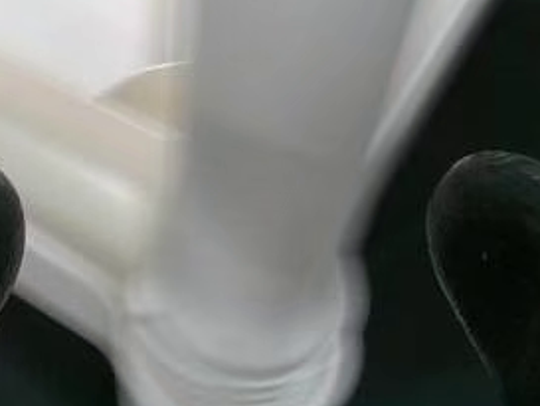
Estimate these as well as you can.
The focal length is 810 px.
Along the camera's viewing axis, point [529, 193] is 8.9 cm out.
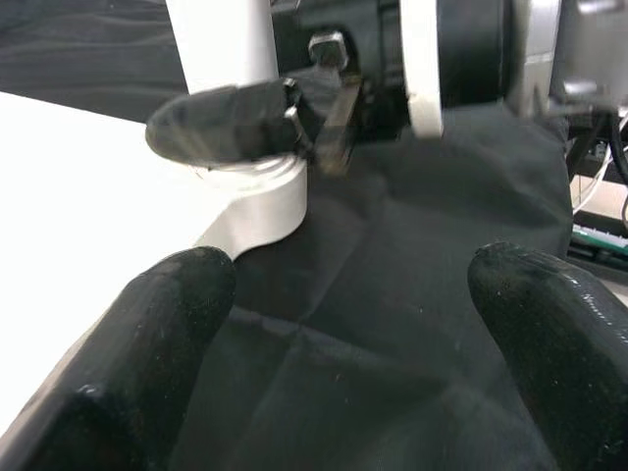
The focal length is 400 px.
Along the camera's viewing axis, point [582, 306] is 6.5 cm out.
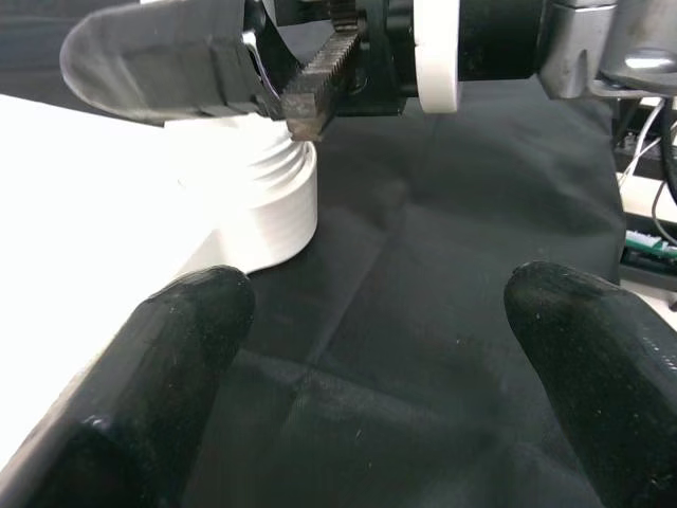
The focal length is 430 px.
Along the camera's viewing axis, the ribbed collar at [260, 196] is 15.5 cm out.
